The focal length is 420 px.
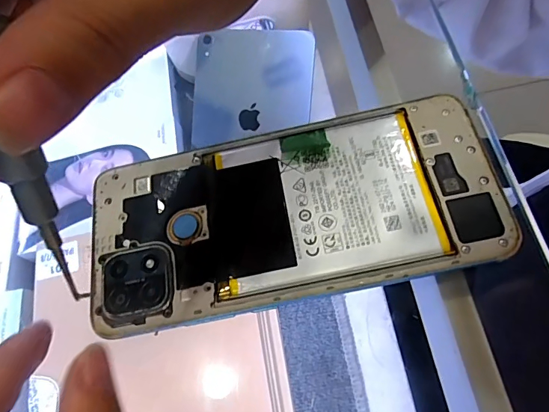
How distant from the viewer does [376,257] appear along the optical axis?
0.509 ft

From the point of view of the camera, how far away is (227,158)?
7.17 inches

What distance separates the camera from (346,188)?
167 millimetres

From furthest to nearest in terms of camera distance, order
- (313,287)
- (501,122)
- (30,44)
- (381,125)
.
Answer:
(501,122) > (381,125) > (313,287) > (30,44)

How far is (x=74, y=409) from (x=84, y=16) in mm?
99

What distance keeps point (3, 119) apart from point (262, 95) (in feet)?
1.34

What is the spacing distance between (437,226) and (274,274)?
63 millimetres

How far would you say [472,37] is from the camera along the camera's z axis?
274 millimetres

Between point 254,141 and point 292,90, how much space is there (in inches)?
11.81

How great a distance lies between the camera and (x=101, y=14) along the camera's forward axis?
0.08 m

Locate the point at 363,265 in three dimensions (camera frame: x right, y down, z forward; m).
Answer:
(0.033, 0.022, 0.155)

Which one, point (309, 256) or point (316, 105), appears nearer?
point (309, 256)

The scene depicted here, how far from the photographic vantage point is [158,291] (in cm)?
16.0

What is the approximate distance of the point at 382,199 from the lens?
16.3cm

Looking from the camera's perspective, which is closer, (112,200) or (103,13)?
(103,13)

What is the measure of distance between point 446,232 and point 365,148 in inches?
1.84

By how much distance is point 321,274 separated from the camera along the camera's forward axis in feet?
0.51

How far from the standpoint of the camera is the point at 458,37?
28.0 centimetres

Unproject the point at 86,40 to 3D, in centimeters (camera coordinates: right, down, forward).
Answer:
(-3.5, -3.1, 8.0)

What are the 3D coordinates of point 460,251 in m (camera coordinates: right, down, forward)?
(0.068, 0.017, 0.152)

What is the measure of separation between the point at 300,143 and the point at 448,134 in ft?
0.20

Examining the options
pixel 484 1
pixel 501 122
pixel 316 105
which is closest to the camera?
pixel 484 1

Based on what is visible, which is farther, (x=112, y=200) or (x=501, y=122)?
(x=501, y=122)
